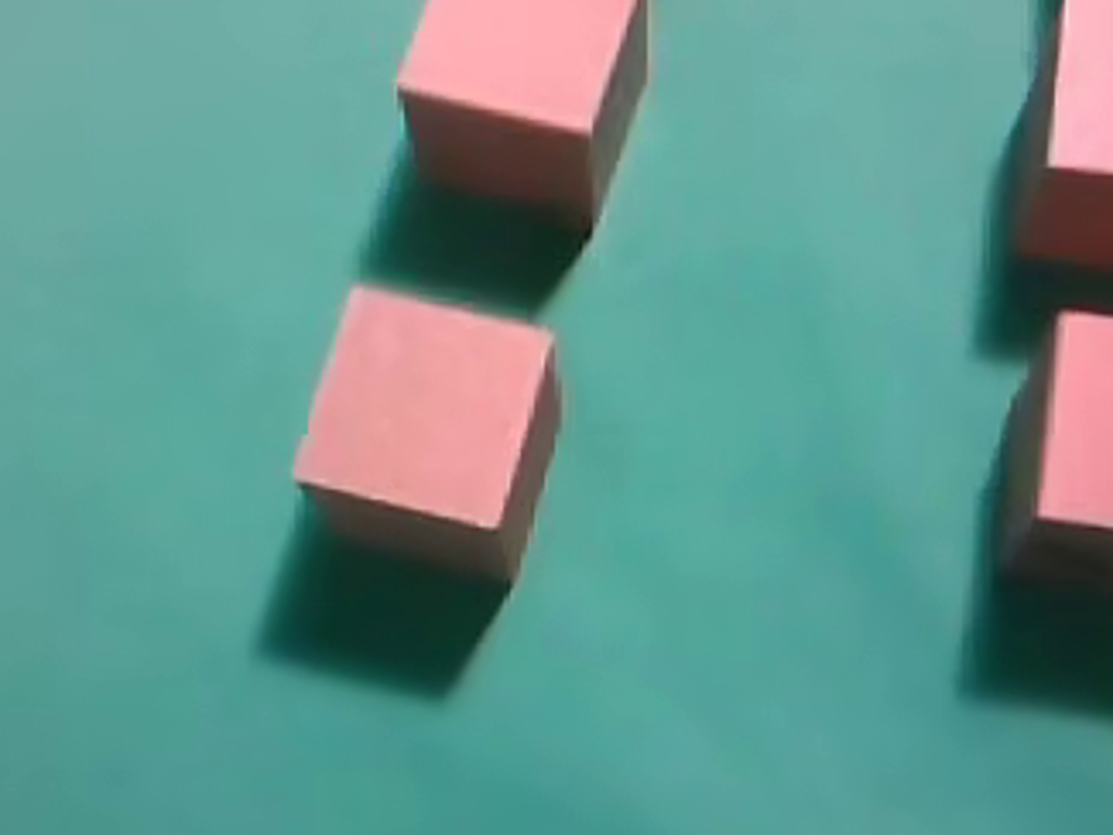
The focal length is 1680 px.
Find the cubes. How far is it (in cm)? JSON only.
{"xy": [429, 426], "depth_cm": 23.9}
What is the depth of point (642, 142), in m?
0.273
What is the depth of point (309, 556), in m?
0.261
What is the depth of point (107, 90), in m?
0.282
